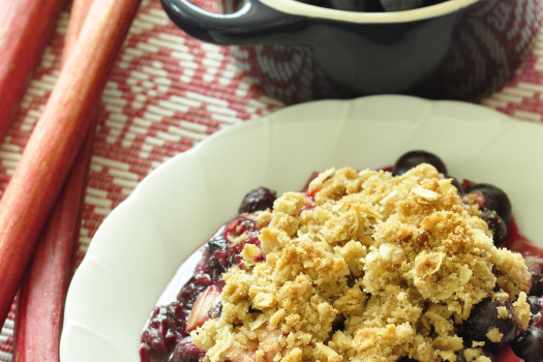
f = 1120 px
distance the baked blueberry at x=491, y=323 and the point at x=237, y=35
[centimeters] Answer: About 12.1 centimetres.
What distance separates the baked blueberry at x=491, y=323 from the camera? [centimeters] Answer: Roughly 30.1 centimetres from the viewpoint.
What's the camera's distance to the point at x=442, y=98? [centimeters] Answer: Looks like 38.6 centimetres.
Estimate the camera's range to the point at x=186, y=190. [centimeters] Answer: The depth is 36.2 centimetres.
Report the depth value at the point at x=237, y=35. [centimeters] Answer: Close to 35.3 centimetres.
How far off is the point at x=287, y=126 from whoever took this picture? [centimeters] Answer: 37.4 centimetres, roughly.
